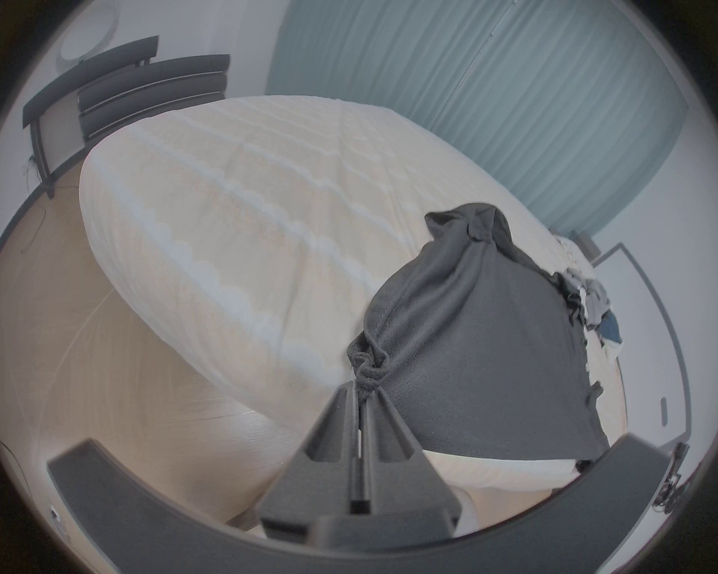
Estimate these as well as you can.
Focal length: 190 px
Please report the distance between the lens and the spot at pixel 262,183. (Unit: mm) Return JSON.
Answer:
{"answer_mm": 162}
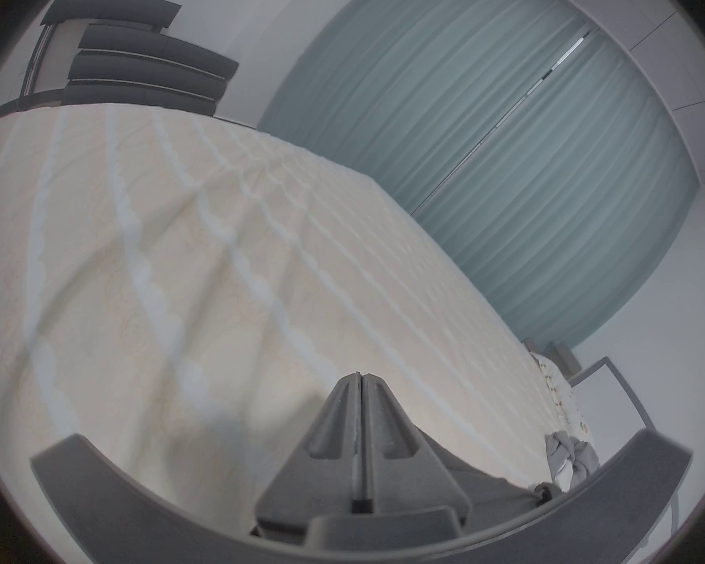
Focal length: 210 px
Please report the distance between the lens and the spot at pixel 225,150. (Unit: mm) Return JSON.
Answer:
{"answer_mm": 254}
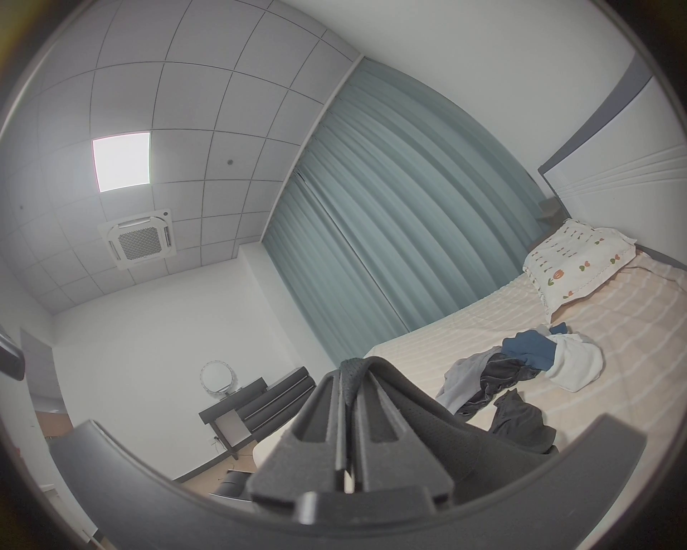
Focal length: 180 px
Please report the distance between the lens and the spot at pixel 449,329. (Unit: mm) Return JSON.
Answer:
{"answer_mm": 1056}
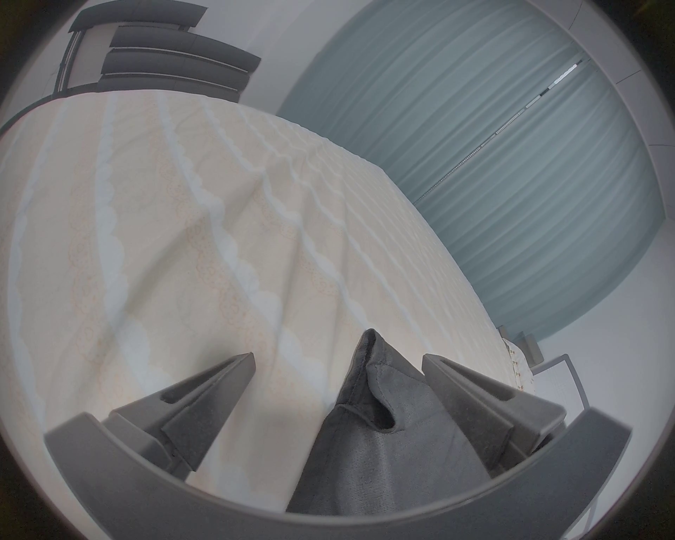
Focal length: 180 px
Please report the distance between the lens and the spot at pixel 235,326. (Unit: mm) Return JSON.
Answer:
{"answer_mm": 92}
